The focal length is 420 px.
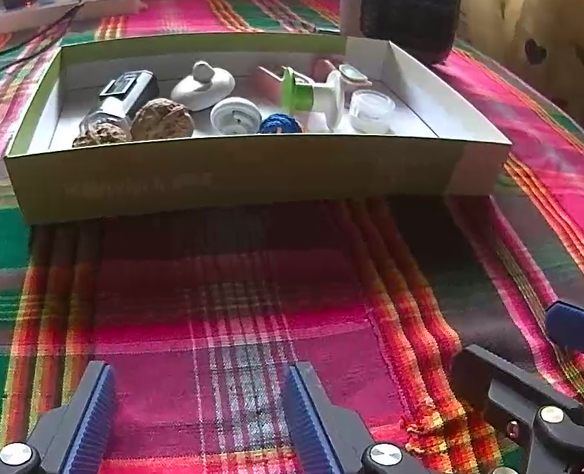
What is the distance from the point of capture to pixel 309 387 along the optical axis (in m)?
0.10

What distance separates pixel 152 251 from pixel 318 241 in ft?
0.22

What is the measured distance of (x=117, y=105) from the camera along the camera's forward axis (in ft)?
0.64

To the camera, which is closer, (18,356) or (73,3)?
(18,356)

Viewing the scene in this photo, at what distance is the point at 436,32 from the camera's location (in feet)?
1.16

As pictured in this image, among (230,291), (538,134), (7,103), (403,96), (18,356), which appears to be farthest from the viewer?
(538,134)

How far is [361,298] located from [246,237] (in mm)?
52

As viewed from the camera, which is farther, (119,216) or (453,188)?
(453,188)

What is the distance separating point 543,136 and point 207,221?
31.3 centimetres

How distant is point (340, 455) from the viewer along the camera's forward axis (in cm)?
7.7

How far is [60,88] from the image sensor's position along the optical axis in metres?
0.23

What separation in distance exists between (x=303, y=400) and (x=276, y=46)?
0.819ft

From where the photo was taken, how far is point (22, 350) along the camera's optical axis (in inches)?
4.56

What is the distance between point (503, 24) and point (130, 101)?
2.609 feet

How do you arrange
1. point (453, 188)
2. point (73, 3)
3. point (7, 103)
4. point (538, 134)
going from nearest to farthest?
point (453, 188) < point (7, 103) < point (538, 134) < point (73, 3)

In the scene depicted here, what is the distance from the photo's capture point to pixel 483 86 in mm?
384

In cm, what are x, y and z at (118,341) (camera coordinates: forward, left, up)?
(12.6, 5.6, -3.4)

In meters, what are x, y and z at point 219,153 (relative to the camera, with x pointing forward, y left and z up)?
(0.161, 0.028, 0.033)

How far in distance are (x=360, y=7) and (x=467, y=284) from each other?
0.28 meters

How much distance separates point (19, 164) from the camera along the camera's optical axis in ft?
0.45

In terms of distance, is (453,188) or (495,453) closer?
(495,453)

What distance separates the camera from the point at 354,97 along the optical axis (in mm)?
232

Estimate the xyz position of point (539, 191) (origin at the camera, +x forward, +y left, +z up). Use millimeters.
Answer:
(246, -166, 32)
